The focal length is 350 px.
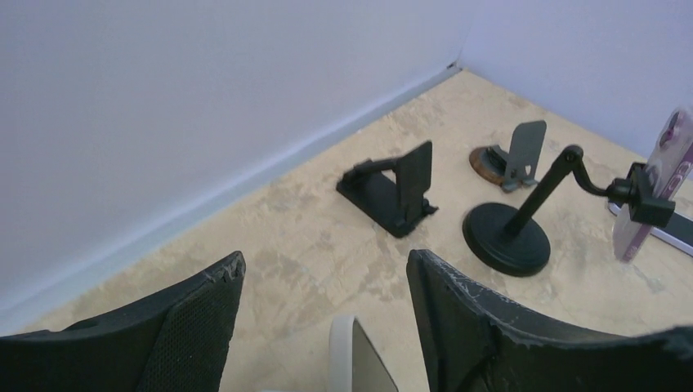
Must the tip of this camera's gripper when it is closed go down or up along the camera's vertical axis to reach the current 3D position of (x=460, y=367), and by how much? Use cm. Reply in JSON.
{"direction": "down", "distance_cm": 2.2}

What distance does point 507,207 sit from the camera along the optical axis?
0.479 meters

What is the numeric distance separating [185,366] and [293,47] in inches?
14.89

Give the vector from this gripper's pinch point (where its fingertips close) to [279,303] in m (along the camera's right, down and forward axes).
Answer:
(-0.064, 0.077, 0.196)

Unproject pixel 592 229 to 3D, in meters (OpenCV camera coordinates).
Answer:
(0.348, 0.044, 0.504)

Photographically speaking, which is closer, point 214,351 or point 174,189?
point 214,351

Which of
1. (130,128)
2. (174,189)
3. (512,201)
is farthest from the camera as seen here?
(512,201)

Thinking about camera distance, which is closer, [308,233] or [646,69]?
[308,233]

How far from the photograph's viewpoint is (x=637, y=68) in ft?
2.197

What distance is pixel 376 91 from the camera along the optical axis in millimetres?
623

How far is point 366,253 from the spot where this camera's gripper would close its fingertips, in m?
0.261

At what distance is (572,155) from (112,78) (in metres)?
0.419

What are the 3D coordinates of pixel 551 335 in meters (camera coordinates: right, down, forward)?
(0.036, 0.025, 0.063)

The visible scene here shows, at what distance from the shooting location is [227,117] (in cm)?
38.1

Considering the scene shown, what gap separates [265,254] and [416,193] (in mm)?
186

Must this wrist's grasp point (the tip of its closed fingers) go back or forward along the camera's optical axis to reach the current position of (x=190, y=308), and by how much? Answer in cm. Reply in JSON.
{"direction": "back", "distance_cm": 5.1}

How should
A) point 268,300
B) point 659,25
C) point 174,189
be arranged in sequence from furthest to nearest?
point 659,25
point 174,189
point 268,300

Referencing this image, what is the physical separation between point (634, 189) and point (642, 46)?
0.505 meters

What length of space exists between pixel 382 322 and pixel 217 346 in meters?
0.256

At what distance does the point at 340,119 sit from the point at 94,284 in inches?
15.55

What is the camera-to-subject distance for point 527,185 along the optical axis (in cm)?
54.4

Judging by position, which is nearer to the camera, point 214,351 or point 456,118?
point 214,351

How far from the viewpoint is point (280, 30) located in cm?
37.2

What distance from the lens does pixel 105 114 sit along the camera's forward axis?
0.911ft

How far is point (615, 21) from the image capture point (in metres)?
0.659

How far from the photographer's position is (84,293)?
317mm

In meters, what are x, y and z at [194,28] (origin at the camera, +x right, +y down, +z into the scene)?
(-0.133, -0.146, 0.296)
